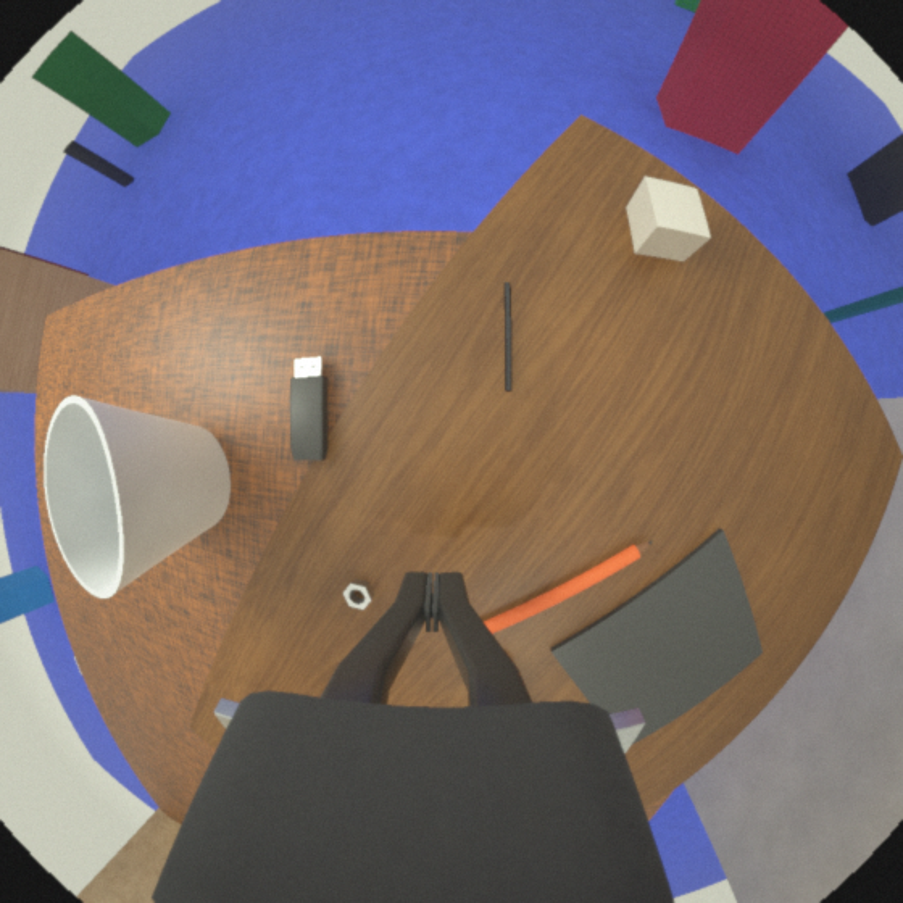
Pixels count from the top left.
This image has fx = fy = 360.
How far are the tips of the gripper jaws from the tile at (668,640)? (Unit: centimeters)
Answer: 13.3 centimeters
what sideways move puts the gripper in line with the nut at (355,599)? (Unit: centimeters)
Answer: left 4.1 centimeters
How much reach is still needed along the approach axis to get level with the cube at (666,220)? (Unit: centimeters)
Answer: 2.1 centimeters
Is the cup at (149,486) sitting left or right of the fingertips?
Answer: left
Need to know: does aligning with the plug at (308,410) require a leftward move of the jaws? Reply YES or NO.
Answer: YES
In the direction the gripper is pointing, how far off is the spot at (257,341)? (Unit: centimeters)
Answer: 6.0 centimeters
